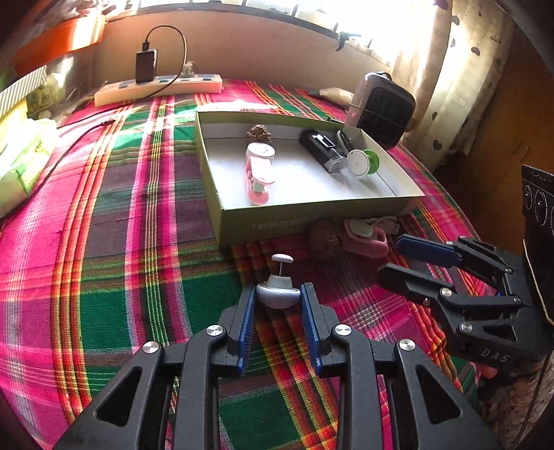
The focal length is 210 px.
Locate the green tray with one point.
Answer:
(222,194)

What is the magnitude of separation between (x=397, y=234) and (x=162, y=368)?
0.234 metres

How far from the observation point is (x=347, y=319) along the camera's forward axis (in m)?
0.134

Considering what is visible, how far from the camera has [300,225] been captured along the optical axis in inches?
6.02

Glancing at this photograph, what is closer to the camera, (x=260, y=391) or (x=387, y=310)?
(x=260, y=391)

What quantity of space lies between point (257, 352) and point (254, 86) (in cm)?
51.6

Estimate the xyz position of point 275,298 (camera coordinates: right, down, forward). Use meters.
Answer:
(-0.001, 0.033, 0.109)

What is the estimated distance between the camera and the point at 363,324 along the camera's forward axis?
0.134 metres

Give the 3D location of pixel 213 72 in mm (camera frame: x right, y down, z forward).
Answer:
(-169, -430, 426)

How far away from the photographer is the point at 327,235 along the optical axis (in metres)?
0.142

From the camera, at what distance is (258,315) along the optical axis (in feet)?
0.400

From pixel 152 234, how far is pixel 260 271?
8.1 cm

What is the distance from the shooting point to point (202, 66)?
0.403 metres

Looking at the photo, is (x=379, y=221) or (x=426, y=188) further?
(x=426, y=188)

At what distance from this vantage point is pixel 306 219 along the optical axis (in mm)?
151

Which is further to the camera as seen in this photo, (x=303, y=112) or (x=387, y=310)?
(x=303, y=112)

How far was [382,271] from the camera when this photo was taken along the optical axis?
0.124 m

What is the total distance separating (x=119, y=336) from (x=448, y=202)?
0.526 meters
